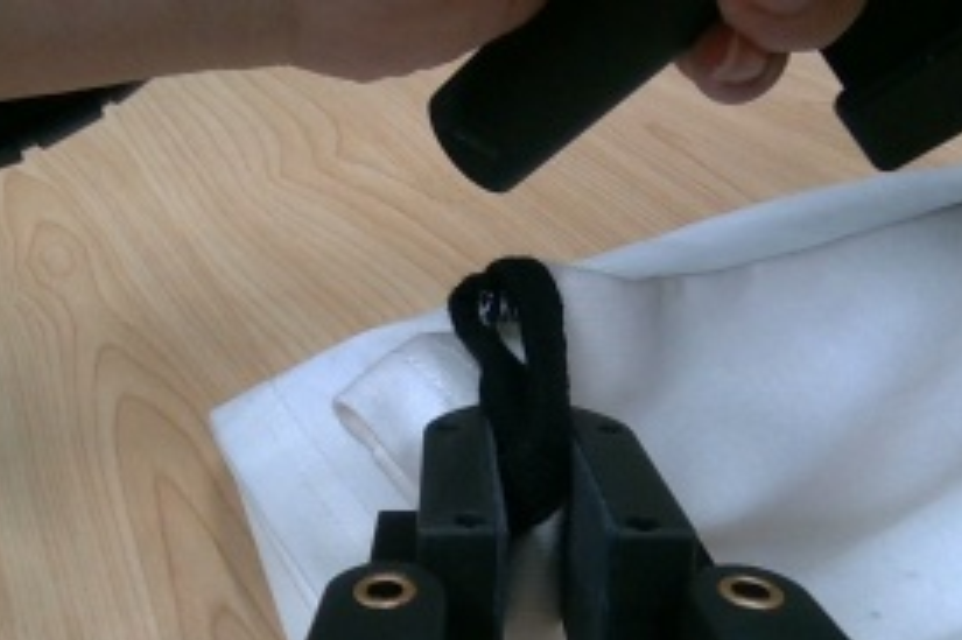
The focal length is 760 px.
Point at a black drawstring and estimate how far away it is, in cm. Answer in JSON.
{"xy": [515, 400], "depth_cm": 10.1}
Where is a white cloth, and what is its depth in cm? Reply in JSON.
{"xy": [855, 347], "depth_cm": 13.2}
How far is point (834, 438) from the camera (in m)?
0.128
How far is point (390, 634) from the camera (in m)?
0.063
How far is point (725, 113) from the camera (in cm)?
30.5
